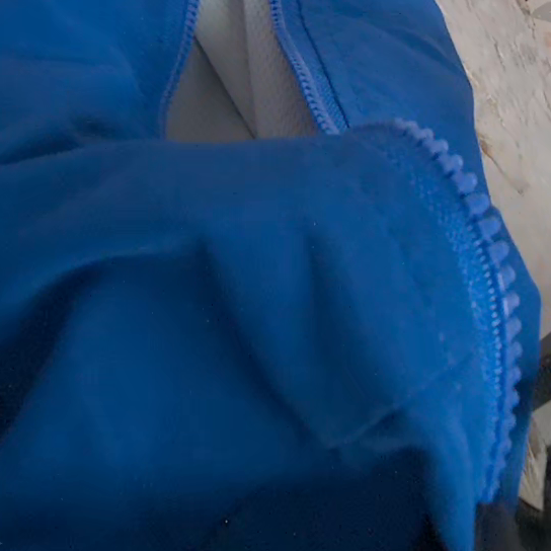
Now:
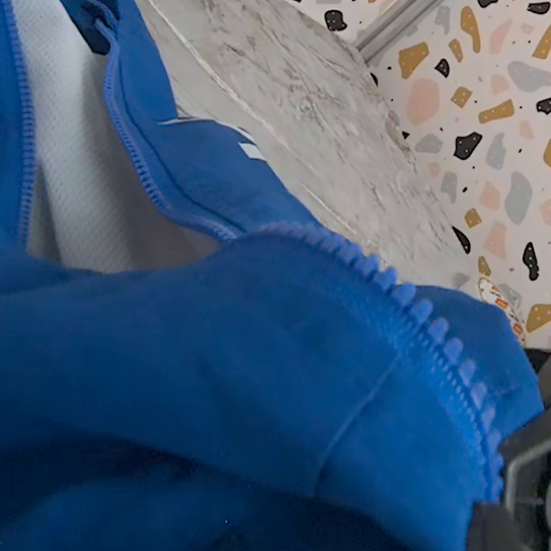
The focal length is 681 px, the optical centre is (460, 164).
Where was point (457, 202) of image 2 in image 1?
out of view
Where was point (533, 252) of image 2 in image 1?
out of view
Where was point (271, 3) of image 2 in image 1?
out of view
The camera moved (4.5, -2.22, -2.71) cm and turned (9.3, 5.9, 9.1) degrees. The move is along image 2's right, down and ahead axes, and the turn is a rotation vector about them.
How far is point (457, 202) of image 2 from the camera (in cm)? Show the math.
Match in image 1: out of view, so can't triangulate
Estimated depth: about 89.3 cm
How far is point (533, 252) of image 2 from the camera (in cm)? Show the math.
Match in image 1: out of view, so can't triangulate
Estimated depth: about 84.3 cm
